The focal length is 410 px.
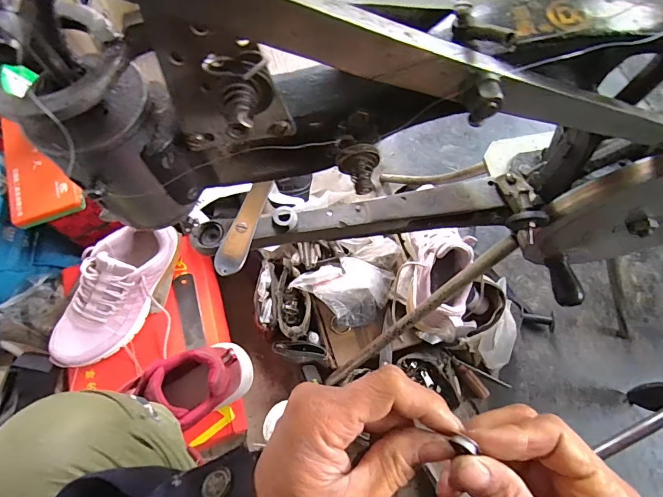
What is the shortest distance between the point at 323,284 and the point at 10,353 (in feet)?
1.46

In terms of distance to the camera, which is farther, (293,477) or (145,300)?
(145,300)

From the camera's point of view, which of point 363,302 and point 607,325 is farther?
point 607,325

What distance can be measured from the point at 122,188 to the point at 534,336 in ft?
2.22

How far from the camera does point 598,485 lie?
0.637ft

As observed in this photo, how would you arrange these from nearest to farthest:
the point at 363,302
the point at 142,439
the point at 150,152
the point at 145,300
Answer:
the point at 150,152 → the point at 142,439 → the point at 145,300 → the point at 363,302

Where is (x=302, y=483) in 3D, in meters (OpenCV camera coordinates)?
(-0.014, 0.112, 0.196)

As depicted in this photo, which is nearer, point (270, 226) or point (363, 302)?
point (270, 226)

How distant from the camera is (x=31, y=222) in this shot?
522mm

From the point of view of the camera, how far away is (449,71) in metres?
0.17

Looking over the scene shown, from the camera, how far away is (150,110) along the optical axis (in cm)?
18.8

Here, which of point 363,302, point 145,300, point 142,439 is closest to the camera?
point 142,439

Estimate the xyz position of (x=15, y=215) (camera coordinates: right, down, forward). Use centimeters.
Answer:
(-39.6, -4.2, 51.3)

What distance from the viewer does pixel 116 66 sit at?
15.9cm

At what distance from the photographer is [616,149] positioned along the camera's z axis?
0.936 feet

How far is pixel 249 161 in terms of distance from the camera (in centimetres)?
23.8

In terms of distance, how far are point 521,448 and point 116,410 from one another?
28.4 cm

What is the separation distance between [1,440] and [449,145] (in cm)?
78.0

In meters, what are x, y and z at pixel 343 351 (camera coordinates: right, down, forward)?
(0.018, 0.161, 0.636)

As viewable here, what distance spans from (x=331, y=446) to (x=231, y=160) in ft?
0.54

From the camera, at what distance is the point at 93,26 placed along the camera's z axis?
0.16 metres

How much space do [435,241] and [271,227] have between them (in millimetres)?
323

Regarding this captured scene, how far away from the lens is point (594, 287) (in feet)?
2.33
